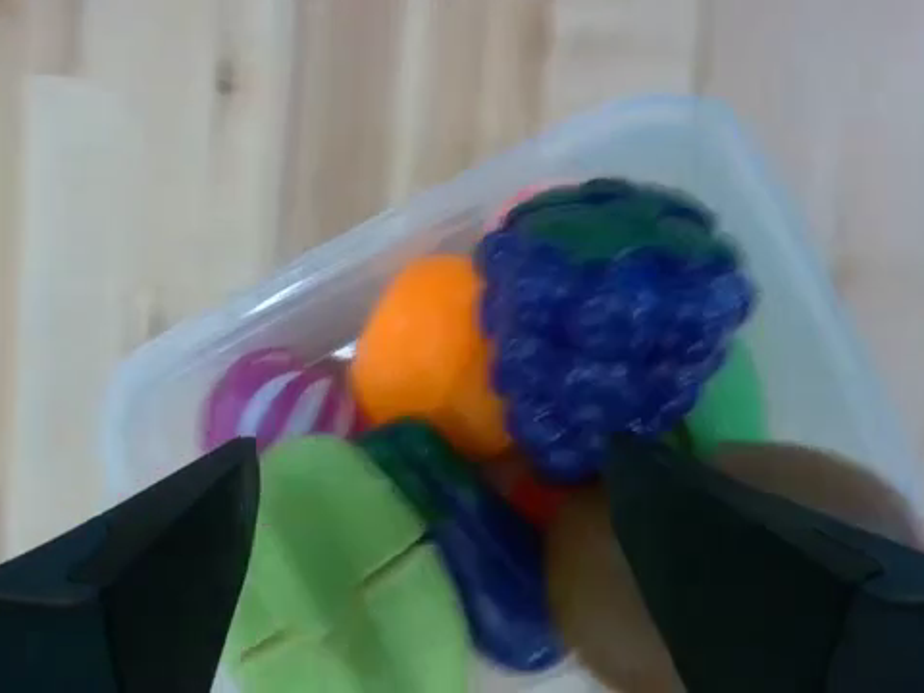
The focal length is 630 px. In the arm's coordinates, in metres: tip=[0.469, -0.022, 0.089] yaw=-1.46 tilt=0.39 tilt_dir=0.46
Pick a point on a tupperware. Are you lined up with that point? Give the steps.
Tupperware: at (788, 289)
Where the gripper would land: (433, 443)
Gap right in the image ~ 0.102 m
Gap up in the image ~ 0.039 m
Image right, in the arm's axes = (cos(yaw), sin(yaw)) = (cos(-1.46), sin(-1.46)) = (0.111, -0.994)
Image up, in the arm's axes = (-sin(yaw), cos(yaw)) = (0.994, 0.111)
Move = gap right * image right + gap up * image up = 0.102 * (0.111, -0.994) + 0.039 * (0.994, 0.111) = (0.050, -0.097) m
Target = tip + move = (0.469, -0.022) + (0.050, -0.097) = (0.519, -0.119) m
Length of the move = sqrt(0.050**2 + (-0.097)**2) = 0.109 m
Lined up (within 0.02 m)? 0.109 >= 0.02, so no
